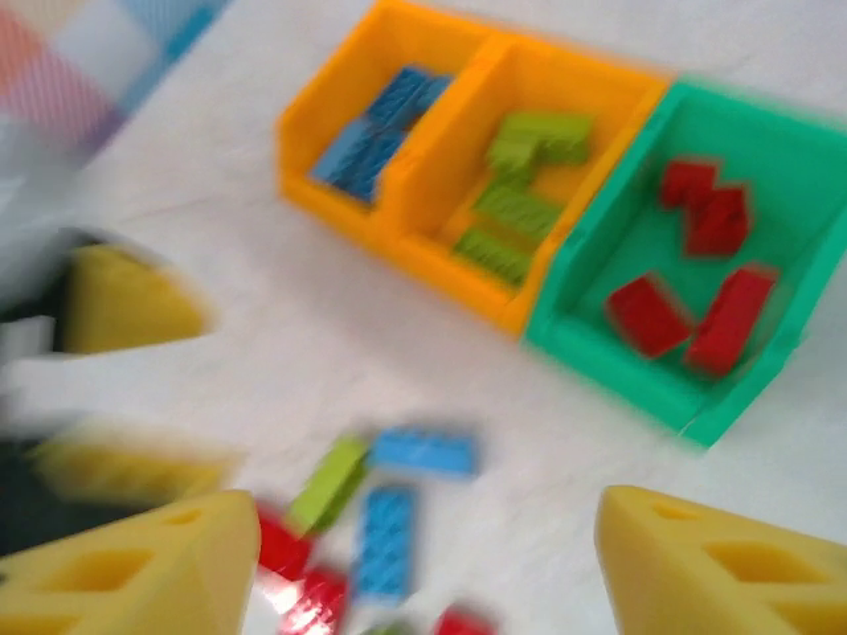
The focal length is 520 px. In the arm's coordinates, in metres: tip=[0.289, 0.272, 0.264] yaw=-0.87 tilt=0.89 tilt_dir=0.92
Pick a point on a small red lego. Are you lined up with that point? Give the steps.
Small red lego: pixel (721, 336)
Where the gripper would land if it went straight down: (535, 533)
Error right in the image ≈ 0.118 m
Error up in the image ≈ 0.102 m
Image right, in the arm's axes = (cos(yaw), sin(yaw)) = (cos(-0.87), sin(-0.87)) = (0.645, -0.764)
Image up, in the arm's axes = (-sin(yaw), cos(yaw)) = (0.764, 0.645)
Move = error right × image right + error up × image up = 0.118 × (0.645, -0.764) + 0.102 × (0.764, 0.645) = (0.154, -0.024) m
Goal = tip + move = (0.289, 0.272) + (0.154, -0.024) = (0.443, 0.248) m
Length of the move = √(0.154² + (-0.024)²) = 0.156 m
Lined up (within 0.02 m)? 0.156 ≥ 0.02, so no
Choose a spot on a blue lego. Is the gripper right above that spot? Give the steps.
Blue lego: pixel (384, 562)
Where the gripper would land if it went straight down: (535, 533)
Error right in the image ≈ -0.092 m
Error up in the image ≈ -0.016 m
Image right, in the arm's axes = (cos(yaw), sin(yaw)) = (cos(-0.87), sin(-0.87)) = (0.645, -0.764)
Image up, in the arm's axes = (-sin(yaw), cos(yaw)) = (0.764, 0.645)
Move = error right × image right + error up × image up = -0.092 × (0.645, -0.764) + (-0.016) × (0.764, 0.645) = (-0.072, 0.060) m
Goal = tip + move = (0.289, 0.272) + (-0.072, 0.060) = (0.217, 0.332) m
Length of the move = √((-0.072)² + 0.060²) = 0.094 m
Lined up (within 0.02 m)? 0.094 ≥ 0.02, so no
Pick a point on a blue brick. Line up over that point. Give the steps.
Blue brick: pixel (447, 455)
Where the gripper would land if it went straight down: (535, 533)
Error right in the image ≈ -0.046 m
Error up in the image ≈ 0.046 m
Image right, in the arm's axes = (cos(yaw), sin(yaw)) = (cos(-0.87), sin(-0.87)) = (0.645, -0.764)
Image up, in the arm's axes = (-sin(yaw), cos(yaw)) = (0.764, 0.645)
Move = error right × image right + error up × image up = -0.046 × (0.645, -0.764) + 0.046 × (0.764, 0.645) = (0.005, 0.065) m
Goal = tip + move = (0.289, 0.272) + (0.005, 0.065) = (0.294, 0.337) m
Length of the move = √(0.005² + 0.065²) = 0.065 m
Lined up already (within 0.02 m)? 0.065 ≥ 0.02, so no
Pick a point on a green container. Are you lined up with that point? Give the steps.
Green container: pixel (786, 155)
Where the gripper would land if it went straight down: (535, 533)
Error right in the image ≈ 0.167 m
Error up in the image ≈ 0.198 m
Image right, in the arm's axes = (cos(yaw), sin(yaw)) = (cos(-0.87), sin(-0.87)) = (0.645, -0.764)
Image up, in the arm's axes = (-sin(yaw), cos(yaw)) = (0.764, 0.645)
Move = error right × image right + error up × image up = 0.167 × (0.645, -0.764) + 0.198 × (0.764, 0.645) = (0.259, 0.000) m
Goal = tip + move = (0.289, 0.272) + (0.259, 0.000) = (0.548, 0.272) m
Length of the move = √(0.259² + 0.000²) = 0.259 m
Lined up (within 0.02 m)? 0.259 ≥ 0.02, so no
